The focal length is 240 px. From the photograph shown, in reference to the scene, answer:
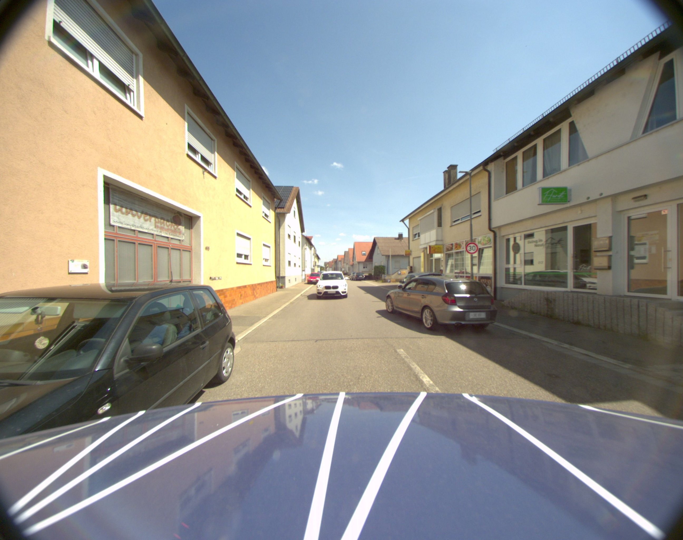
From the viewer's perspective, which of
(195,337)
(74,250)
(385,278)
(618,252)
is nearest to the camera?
(195,337)

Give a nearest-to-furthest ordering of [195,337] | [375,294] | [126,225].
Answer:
[195,337], [126,225], [375,294]

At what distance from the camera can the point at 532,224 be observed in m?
9.38

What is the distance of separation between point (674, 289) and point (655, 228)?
2.22 meters

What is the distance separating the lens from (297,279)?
29.1 meters

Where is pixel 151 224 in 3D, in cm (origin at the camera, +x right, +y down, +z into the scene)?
(-471, -118, 590)

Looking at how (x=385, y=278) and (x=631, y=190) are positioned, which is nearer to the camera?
(x=631, y=190)

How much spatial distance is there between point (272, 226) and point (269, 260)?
257 cm

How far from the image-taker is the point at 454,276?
50.5 feet

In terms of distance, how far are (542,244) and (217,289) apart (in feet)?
92.9

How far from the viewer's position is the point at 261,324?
7791 millimetres

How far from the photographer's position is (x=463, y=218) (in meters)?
14.4

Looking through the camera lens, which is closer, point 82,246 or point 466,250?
point 82,246

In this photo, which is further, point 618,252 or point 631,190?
point 618,252

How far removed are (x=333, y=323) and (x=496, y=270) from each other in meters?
8.44

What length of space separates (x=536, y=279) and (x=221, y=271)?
1235 centimetres

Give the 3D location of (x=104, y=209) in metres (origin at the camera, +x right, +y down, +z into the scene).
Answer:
(-4.66, -1.24, 4.70)

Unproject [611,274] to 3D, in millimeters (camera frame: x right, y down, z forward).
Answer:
(7403, 41, 6605)

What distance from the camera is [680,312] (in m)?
5.27

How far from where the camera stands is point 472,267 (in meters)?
16.0

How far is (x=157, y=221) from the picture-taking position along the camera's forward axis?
6075 mm

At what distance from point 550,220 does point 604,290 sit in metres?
2.95

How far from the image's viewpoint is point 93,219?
4183mm
